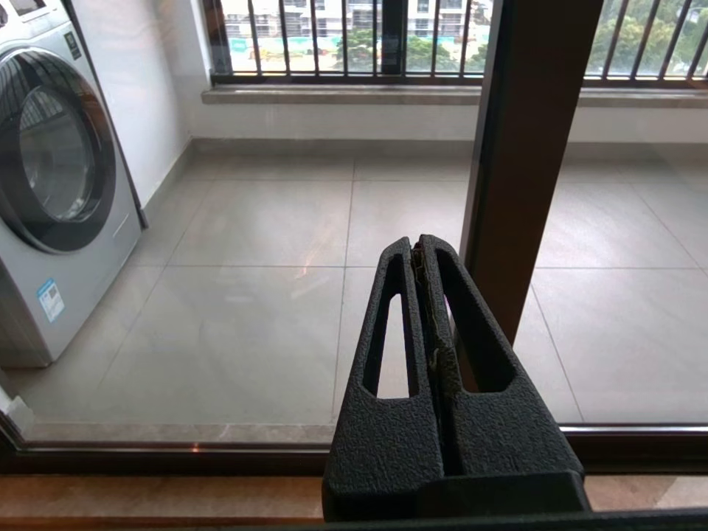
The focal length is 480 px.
| sensor-to-spot at pixel (558, 45) distance | 46.7cm |
| sensor-to-spot at pixel (66, 497) distance | 99.8cm |
| sensor-to-spot at pixel (689, 467) distance | 102.6cm |
| sensor-to-spot at pixel (526, 66) distance | 48.3cm |
| sensor-to-spot at pixel (570, 23) distance | 45.3cm |
| sensor-to-spot at pixel (23, 506) distance | 98.6cm |
| the spot at pixel (627, 491) distance from lens | 100.5cm |
